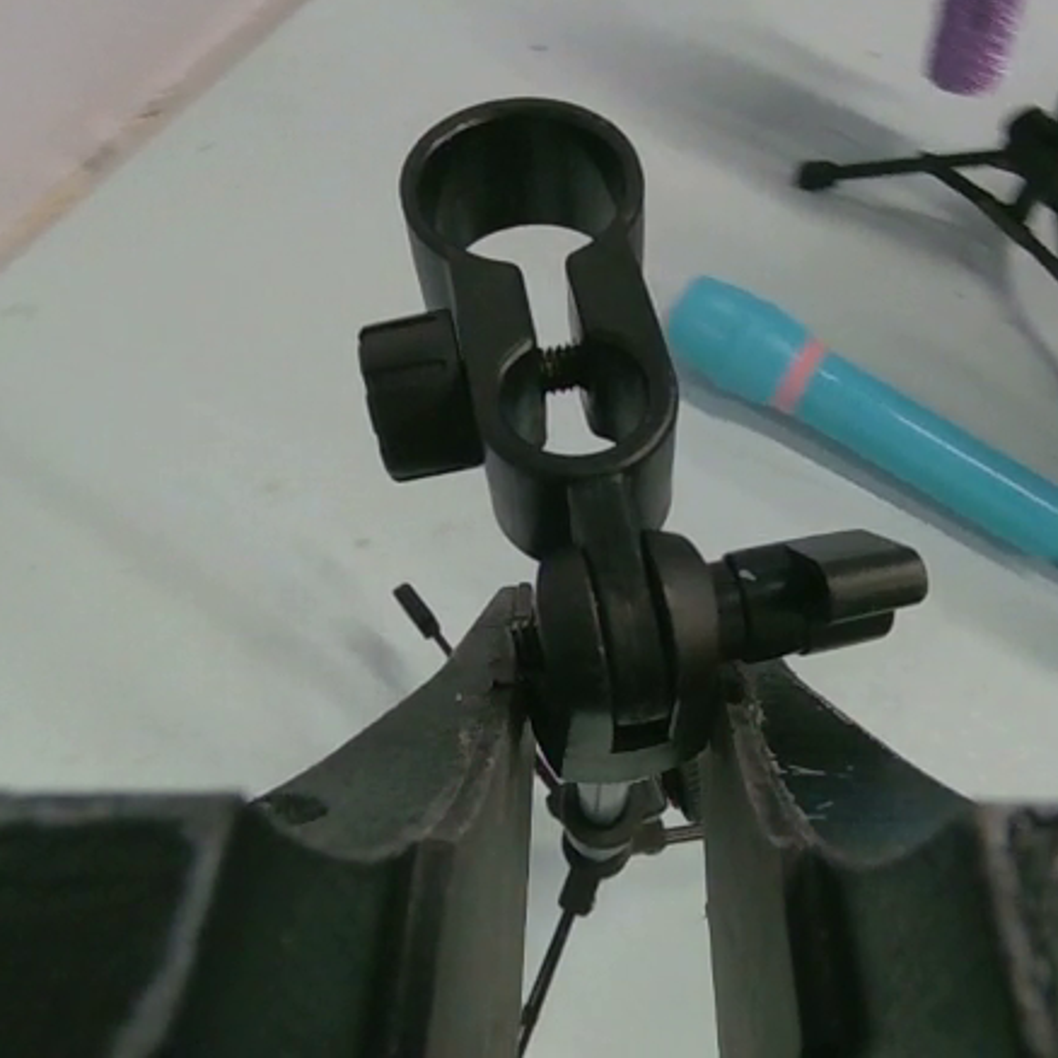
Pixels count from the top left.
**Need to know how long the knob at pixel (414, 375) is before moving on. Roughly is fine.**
2 cm.

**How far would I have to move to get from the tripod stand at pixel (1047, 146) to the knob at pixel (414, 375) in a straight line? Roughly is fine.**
45 cm.

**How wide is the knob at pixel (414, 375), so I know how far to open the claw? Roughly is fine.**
1 cm.

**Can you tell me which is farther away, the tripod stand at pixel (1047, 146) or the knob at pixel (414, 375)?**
The tripod stand.

